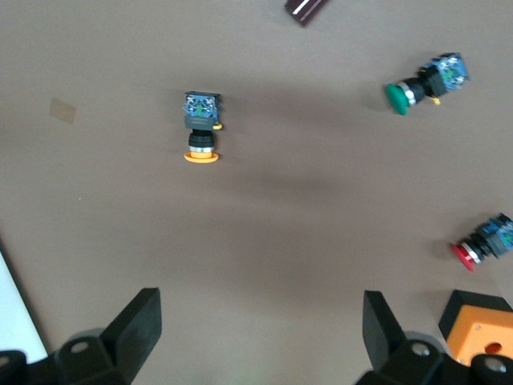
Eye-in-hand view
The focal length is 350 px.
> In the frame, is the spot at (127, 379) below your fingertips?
Yes.
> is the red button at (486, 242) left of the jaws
no
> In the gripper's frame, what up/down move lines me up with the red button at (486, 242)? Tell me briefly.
It's 5.9 cm down in the gripper's frame.
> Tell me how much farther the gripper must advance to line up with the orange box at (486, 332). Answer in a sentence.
Depth-wise, along the approach, the orange box at (486, 332) lies in front of the fingers by 24.4 cm.
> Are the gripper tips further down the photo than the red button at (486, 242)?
Yes.
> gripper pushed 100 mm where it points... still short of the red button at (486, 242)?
yes
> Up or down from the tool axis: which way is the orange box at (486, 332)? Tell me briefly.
You'd move down.
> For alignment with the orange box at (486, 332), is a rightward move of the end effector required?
yes
